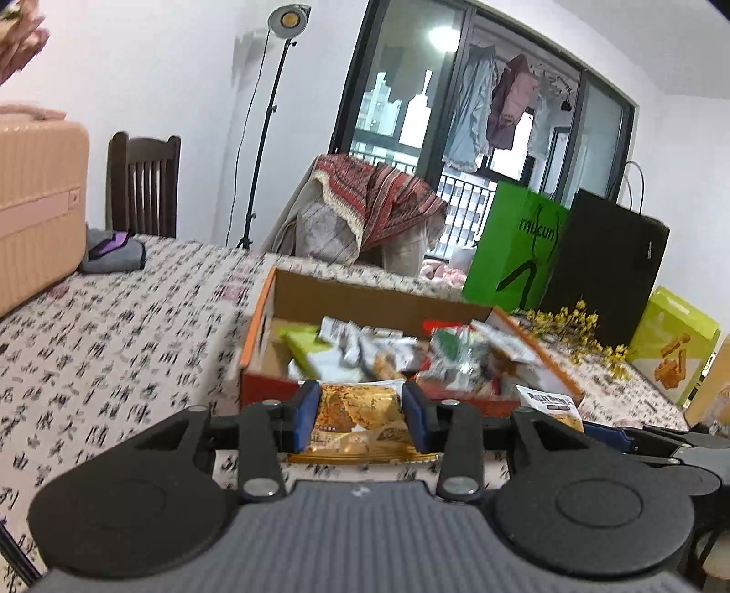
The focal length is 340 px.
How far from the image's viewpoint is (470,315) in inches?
19.05

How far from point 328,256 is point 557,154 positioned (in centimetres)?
317.1

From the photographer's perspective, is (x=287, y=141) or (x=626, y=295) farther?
(x=287, y=141)

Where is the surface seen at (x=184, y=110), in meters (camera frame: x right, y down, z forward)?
(-0.653, -0.712, 0.983)

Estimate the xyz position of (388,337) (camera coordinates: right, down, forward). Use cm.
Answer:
(3.6, 4.6, 46.9)

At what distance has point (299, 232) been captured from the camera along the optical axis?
3.826 ft

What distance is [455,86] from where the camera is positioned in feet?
5.806

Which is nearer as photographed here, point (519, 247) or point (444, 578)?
point (444, 578)

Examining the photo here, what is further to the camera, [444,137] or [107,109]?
[444,137]

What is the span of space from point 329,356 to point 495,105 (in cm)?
287.5

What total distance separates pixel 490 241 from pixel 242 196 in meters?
1.422

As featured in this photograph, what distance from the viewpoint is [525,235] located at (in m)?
0.614

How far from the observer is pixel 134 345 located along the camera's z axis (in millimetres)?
306

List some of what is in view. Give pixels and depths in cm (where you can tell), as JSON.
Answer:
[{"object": "pink suitcase", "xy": [37, 215]}, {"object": "lime box", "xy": [675, 351]}, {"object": "golden snack packet", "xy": [358, 420], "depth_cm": 13.0}]

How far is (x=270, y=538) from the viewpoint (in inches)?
1.77

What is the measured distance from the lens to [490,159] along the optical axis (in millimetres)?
3476

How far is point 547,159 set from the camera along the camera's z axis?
9.214ft

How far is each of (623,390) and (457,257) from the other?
335.2cm
